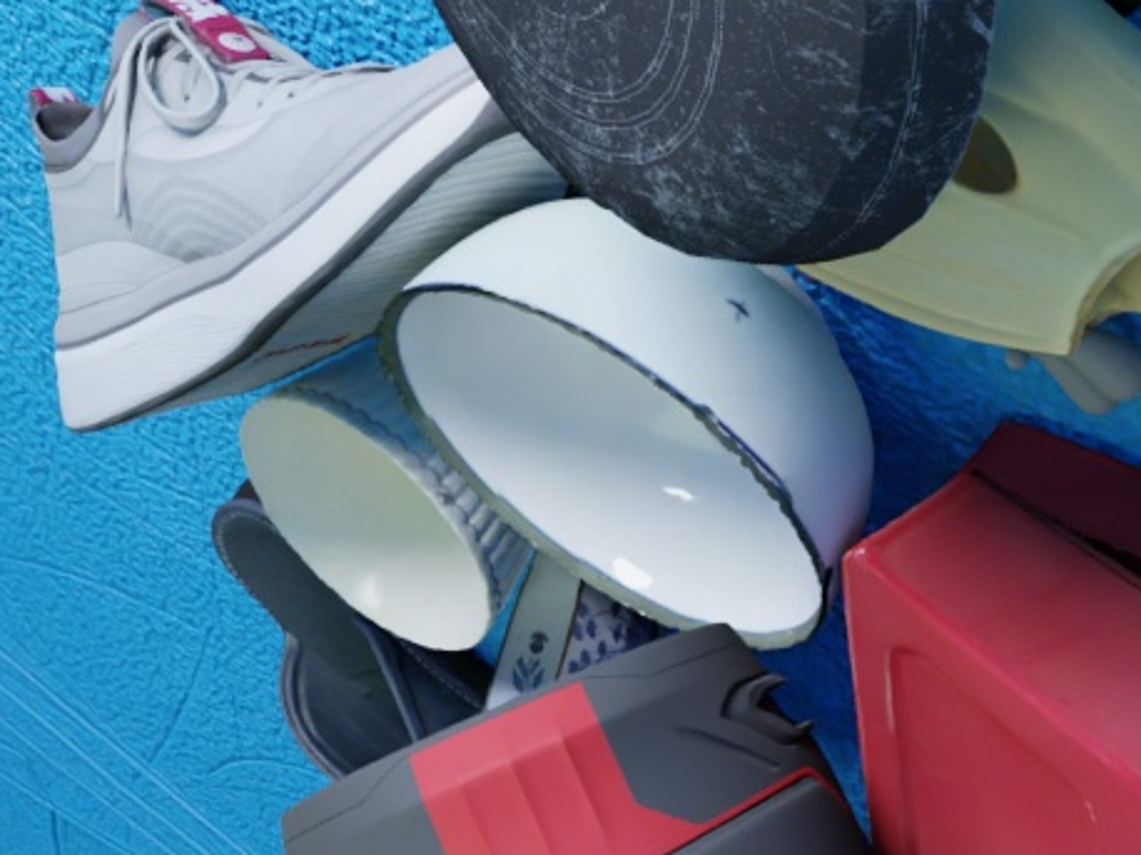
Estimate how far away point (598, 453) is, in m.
0.629
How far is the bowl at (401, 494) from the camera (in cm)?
81.6
